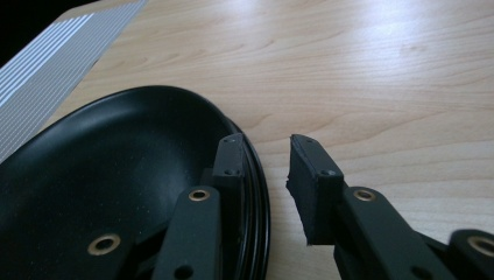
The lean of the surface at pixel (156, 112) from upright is 59 deg.
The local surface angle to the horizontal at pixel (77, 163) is 20 deg.
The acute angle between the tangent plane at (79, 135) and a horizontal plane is 42 deg.
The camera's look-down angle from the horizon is 49 deg.
